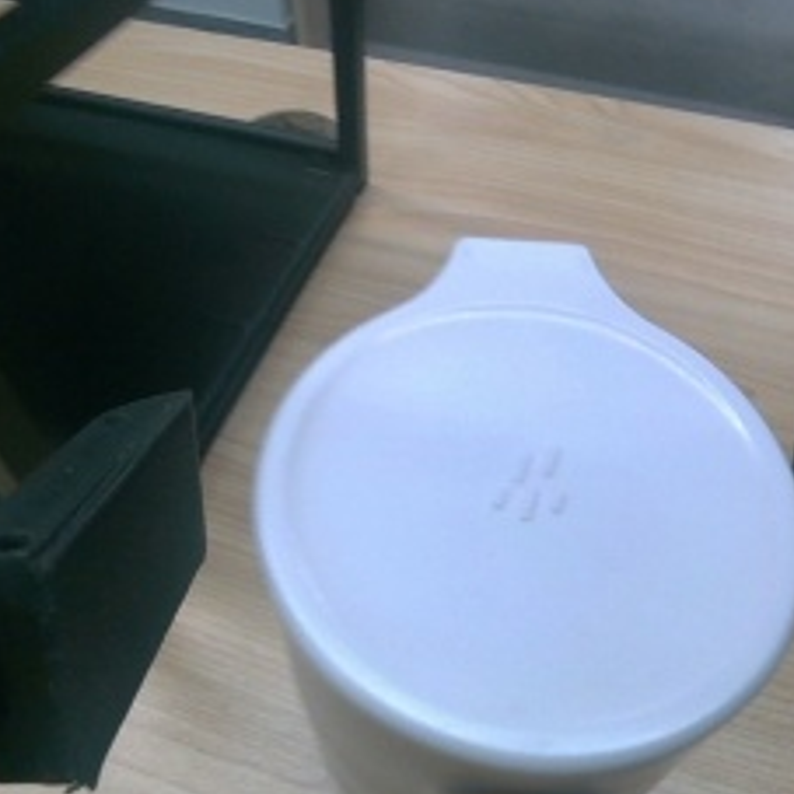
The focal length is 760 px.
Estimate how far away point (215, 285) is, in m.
0.319
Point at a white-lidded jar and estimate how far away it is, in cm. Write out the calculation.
Pixel: (578, 603)
Opposite edges: (326, 351), (681, 747)
Apparent size = sqrt((681 - 326)^2 + (747 - 351)^2) = 532 px
Actual size ≈ 6.7 cm
Depth = focal length * actual size / apparent size = 760 * 6.7 / 532 = 9.6 cm
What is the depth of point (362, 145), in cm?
36.0
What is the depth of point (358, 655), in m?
0.089
